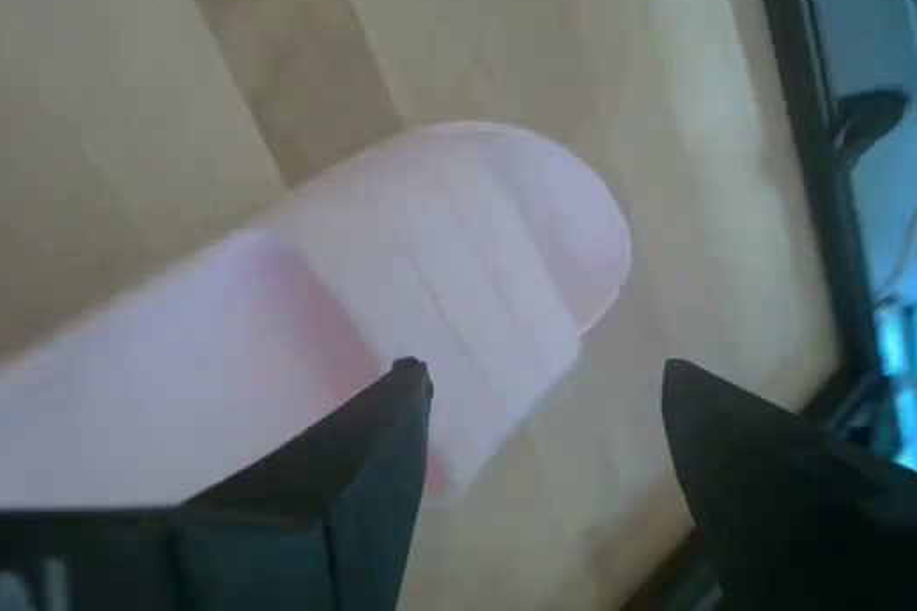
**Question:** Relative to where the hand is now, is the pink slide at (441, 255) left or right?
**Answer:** left

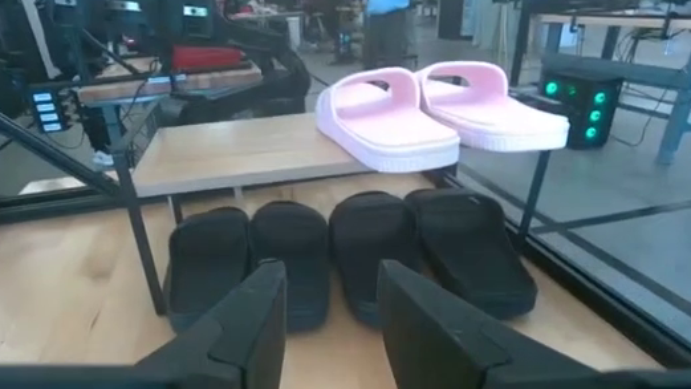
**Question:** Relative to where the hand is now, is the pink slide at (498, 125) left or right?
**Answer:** right

